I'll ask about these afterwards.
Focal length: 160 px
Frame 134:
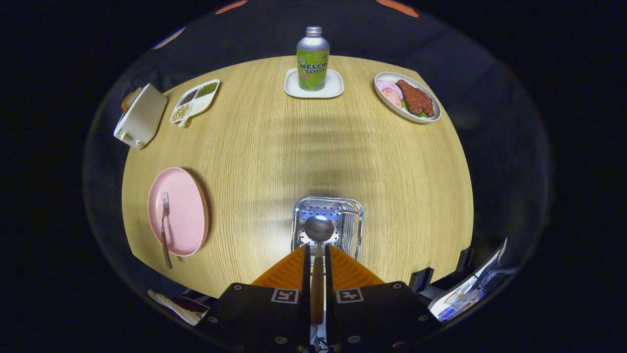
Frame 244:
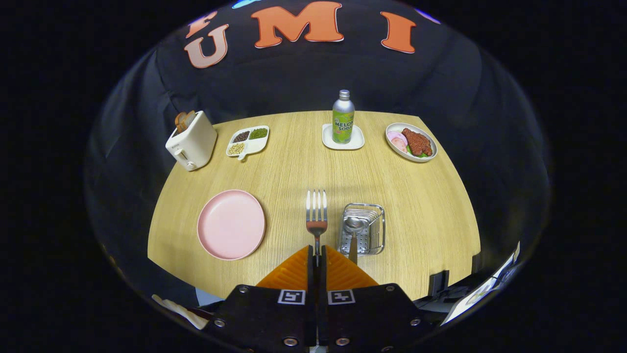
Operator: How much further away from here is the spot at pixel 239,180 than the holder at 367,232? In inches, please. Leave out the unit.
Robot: 4.8
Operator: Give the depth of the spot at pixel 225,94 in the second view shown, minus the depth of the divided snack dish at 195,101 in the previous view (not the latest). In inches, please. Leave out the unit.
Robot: 12.9
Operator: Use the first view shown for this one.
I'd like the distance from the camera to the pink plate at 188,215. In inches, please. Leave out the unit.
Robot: 9.3
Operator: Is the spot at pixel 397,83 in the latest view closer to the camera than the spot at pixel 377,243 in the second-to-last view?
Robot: nope
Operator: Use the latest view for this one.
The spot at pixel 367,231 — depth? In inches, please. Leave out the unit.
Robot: 12.4
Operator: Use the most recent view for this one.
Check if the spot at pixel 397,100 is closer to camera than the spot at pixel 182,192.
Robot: nope
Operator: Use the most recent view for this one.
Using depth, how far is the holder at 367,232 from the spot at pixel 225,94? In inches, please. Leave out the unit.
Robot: 36.5
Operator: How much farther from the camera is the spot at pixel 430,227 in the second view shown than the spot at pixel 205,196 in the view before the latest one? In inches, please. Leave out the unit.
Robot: 2.1
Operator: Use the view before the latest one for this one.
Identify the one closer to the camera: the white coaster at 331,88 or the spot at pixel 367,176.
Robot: spot at pixel 367,176
